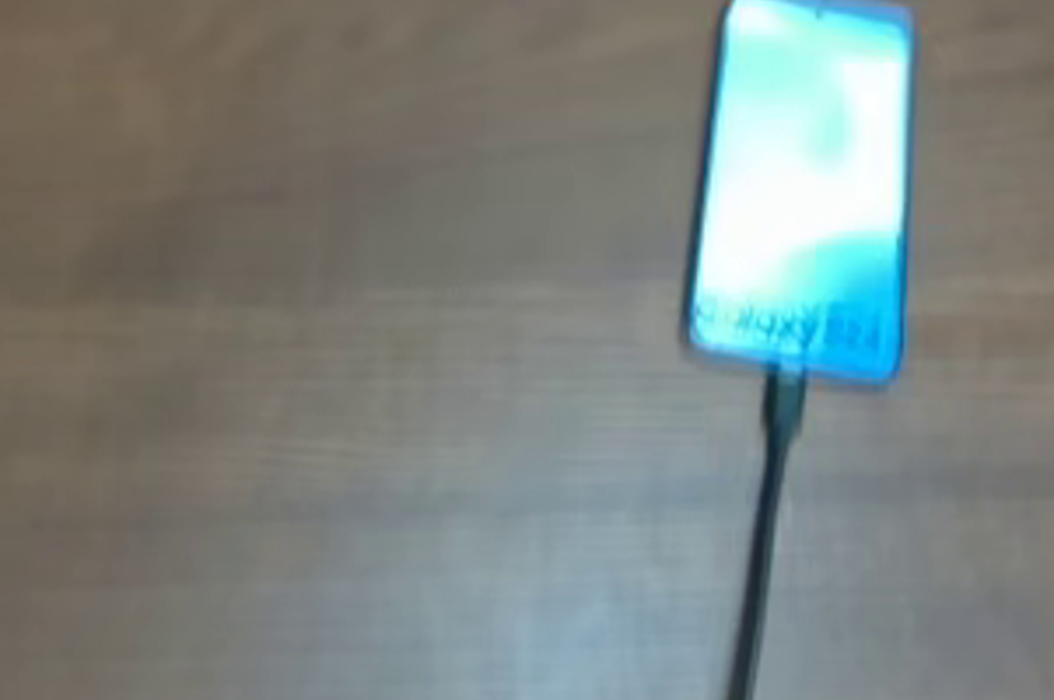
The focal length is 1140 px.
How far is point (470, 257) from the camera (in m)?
0.410
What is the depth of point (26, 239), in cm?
40.3
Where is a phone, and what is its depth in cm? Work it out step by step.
Location: (796, 302)
Edge pixels: (706, 166), (908, 192)
Size in the image = √((908 − 706)² + (192 − 166)²) = 204 px
Physical size ≈ 7.6 cm
Depth = focal length × physical size ÷ size in the image = 1140 × 7.6 ÷ 204 = 42.5 cm
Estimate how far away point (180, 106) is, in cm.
43.3
